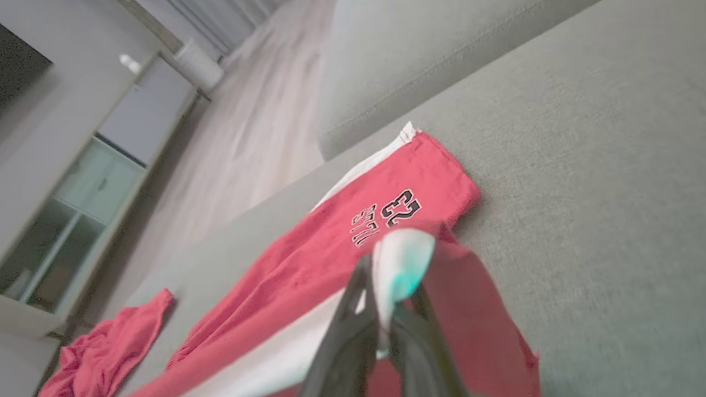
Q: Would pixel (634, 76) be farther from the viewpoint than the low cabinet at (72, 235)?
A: no
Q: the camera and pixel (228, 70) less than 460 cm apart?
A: yes
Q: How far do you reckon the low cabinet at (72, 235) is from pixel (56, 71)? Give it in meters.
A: Close to 1.224 m.
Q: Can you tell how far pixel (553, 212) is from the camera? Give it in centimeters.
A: I'd say 22.0 cm.
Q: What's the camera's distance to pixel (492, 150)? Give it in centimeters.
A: Estimated at 28.5 cm.
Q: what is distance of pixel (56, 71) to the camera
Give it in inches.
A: The camera is 102.2 in from pixel (56, 71).
